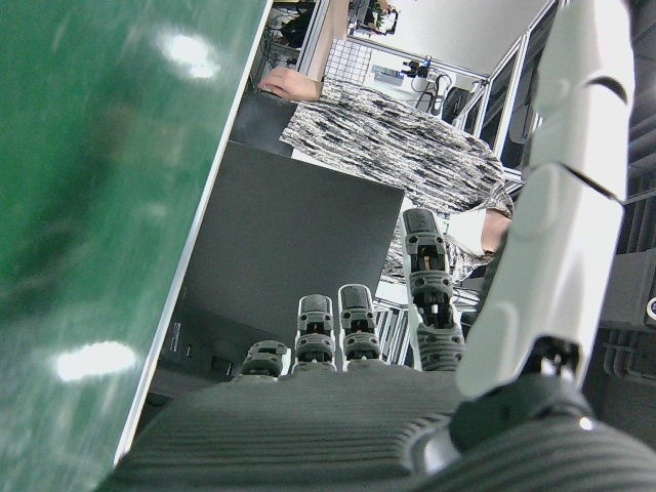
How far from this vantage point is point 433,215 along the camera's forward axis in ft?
0.695

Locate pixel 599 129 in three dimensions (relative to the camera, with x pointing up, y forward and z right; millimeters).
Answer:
(19, 76, 43)

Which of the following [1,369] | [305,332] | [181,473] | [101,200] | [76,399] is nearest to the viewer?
[181,473]

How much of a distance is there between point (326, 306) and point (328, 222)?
0.304 meters

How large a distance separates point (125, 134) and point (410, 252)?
0.123 metres

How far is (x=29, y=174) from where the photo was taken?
87 millimetres

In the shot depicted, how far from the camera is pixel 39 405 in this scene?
4.86 inches

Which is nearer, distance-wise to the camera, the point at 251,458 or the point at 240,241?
the point at 251,458

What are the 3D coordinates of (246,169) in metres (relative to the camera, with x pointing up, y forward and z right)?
(0.092, 0.547, -0.095)

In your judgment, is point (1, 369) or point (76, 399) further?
point (76, 399)

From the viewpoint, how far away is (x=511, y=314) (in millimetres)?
73

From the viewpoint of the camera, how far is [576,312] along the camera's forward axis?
69 mm

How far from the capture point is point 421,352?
16.9 cm

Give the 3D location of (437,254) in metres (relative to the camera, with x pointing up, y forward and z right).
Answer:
(-0.002, 0.203, 0.046)

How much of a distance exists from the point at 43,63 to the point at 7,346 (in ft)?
0.191

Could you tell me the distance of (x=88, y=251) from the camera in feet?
0.405

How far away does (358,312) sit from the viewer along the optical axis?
238 mm

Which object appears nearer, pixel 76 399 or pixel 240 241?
pixel 76 399

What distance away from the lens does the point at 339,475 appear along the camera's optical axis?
69mm

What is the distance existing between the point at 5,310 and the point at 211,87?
127 mm

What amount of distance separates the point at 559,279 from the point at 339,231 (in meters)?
0.471

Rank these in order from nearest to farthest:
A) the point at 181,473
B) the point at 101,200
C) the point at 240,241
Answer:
the point at 181,473, the point at 101,200, the point at 240,241

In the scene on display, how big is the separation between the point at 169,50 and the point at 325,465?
119mm
